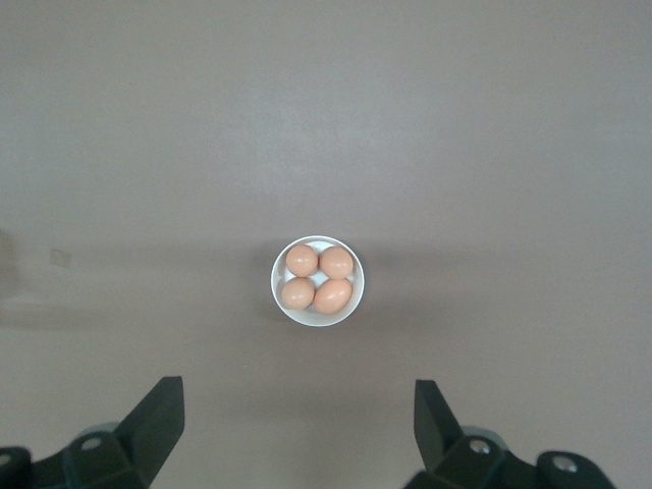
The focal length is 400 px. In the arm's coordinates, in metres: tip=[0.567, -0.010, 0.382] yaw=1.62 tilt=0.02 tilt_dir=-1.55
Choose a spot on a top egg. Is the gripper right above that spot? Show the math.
Top egg: pixel (302, 259)
Going straight down, the gripper lands at: (323, 262)
Offset right in the image: about -0.026 m
Offset up in the image: about 0.005 m
Image right, in the arm's axes = (cos(yaw), sin(yaw)) = (cos(1.62), sin(1.62)) = (-0.049, 0.999)
Image up, in the arm's axes = (-sin(yaw), cos(yaw)) = (-0.999, -0.049)
Move = offset right * image right + offset up * image up = -0.026 * (-0.049, 0.999) + 0.005 * (-0.999, -0.049) = (-0.004, -0.026) m
Target = tip + move = (0.567, -0.010) + (-0.004, -0.026) = (0.563, -0.036) m
Distance to move = sqrt((-0.004)^2 + (-0.026)^2) = 0.026 m
Lined up (within 0.02 m)? 0.026 >= 0.02, so no
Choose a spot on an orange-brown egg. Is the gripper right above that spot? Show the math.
Orange-brown egg: pixel (297, 292)
Going straight down, the gripper lands at: (323, 262)
Offset right in the image: about -0.032 m
Offset up in the image: about -0.036 m
Image right, in the arm's axes = (cos(yaw), sin(yaw)) = (cos(1.62), sin(1.62)) = (-0.049, 0.999)
Image up, in the arm's axes = (-sin(yaw), cos(yaw)) = (-0.999, -0.049)
Move = offset right * image right + offset up * image up = -0.032 * (-0.049, 0.999) + (-0.036) * (-0.999, -0.049) = (0.038, -0.030) m
Target = tip + move = (0.567, -0.010) + (0.038, -0.030) = (0.605, -0.040) m
Distance to move = sqrt(0.038^2 + (-0.030)^2) = 0.048 m
Lined up (within 0.02 m)? 0.048 >= 0.02, so no
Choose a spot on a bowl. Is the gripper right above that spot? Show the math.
Bowl: pixel (307, 316)
Going straight down, the gripper lands at: (323, 262)
Offset right in the image: about -0.023 m
Offset up in the image: about -0.072 m
Image right, in the arm's axes = (cos(yaw), sin(yaw)) = (cos(1.62), sin(1.62)) = (-0.049, 0.999)
Image up, in the arm's axes = (-sin(yaw), cos(yaw)) = (-0.999, -0.049)
Move = offset right * image right + offset up * image up = -0.023 * (-0.049, 0.999) + (-0.072) * (-0.999, -0.049) = (0.073, -0.019) m
Target = tip + move = (0.567, -0.010) + (0.073, -0.019) = (0.640, -0.029) m
Distance to move = sqrt(0.073^2 + (-0.019)^2) = 0.075 m
Lined up (within 0.02 m)? 0.075 >= 0.02, so no
